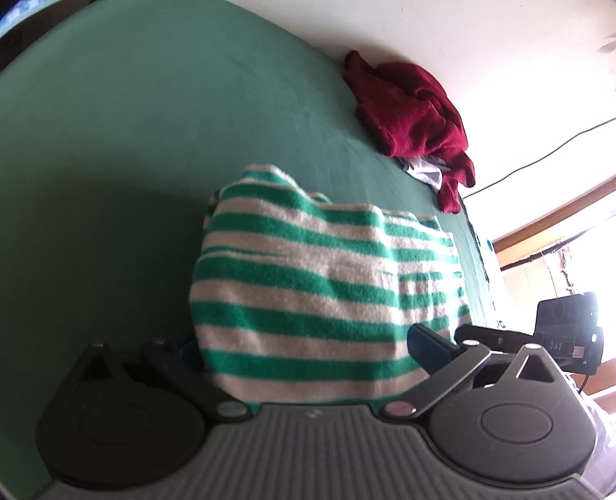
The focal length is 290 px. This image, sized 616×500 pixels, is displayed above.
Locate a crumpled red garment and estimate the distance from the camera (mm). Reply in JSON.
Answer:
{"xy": [412, 110], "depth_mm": 420}

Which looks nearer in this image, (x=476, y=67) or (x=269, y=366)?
(x=269, y=366)

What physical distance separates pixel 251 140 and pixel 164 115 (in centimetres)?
7.6

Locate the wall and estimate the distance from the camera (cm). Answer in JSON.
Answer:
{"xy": [462, 39], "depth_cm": 38.4}

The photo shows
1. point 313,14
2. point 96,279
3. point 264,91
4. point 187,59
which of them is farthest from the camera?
point 313,14

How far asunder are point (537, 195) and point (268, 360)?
130.2cm

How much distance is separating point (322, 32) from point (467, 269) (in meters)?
0.50

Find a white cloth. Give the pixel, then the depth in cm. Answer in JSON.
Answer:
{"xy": [423, 170], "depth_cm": 43.6}

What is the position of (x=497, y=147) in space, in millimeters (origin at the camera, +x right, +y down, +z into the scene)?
(559, -333, 678)

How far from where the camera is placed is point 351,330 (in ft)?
0.45

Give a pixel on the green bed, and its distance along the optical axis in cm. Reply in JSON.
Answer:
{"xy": [153, 153], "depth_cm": 15.3}

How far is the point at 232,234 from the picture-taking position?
0.13m

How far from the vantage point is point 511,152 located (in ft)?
2.28

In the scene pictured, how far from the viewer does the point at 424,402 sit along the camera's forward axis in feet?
0.21

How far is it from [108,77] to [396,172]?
14.88 inches

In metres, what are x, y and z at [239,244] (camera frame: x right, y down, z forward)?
(-0.033, -0.006, 0.125)

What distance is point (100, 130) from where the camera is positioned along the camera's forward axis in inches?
5.14

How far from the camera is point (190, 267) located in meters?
0.15

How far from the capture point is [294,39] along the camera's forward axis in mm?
386

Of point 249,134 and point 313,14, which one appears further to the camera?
point 313,14

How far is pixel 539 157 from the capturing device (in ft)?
2.29
